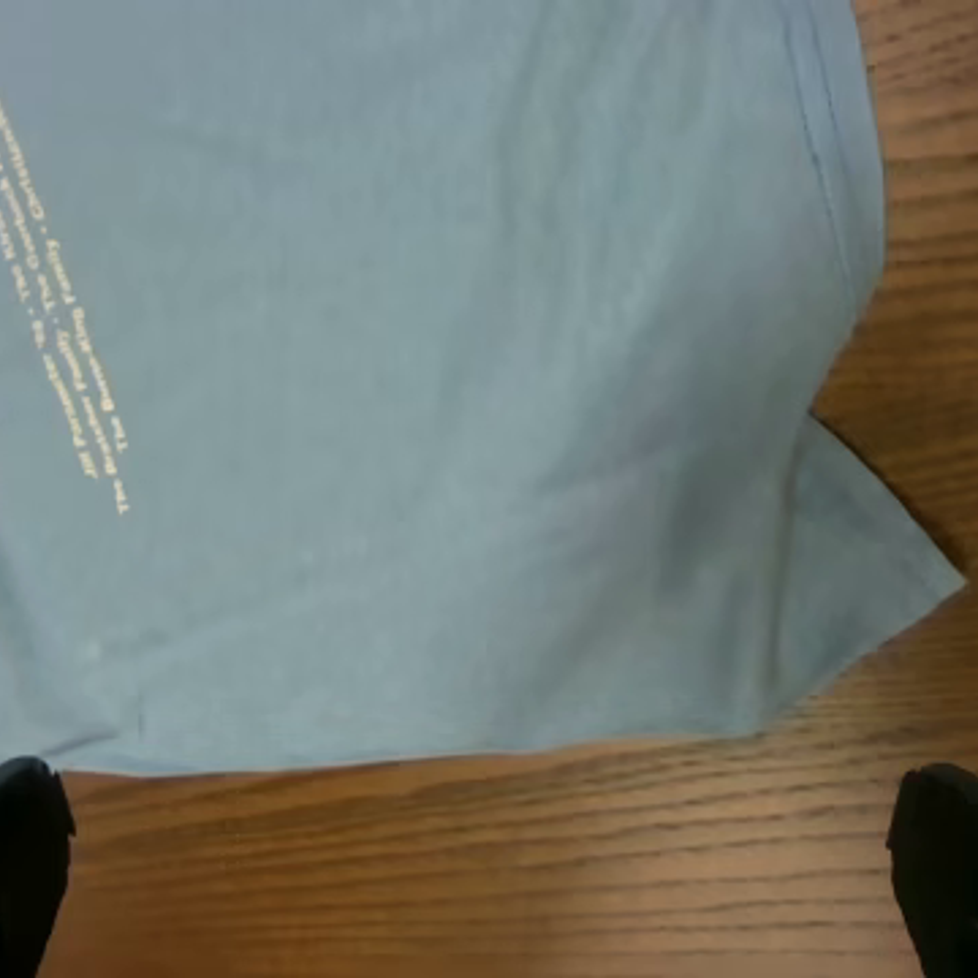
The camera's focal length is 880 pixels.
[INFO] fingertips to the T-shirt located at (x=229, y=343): 22cm
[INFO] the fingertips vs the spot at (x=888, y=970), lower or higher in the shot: higher
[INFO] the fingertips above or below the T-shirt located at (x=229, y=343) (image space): below
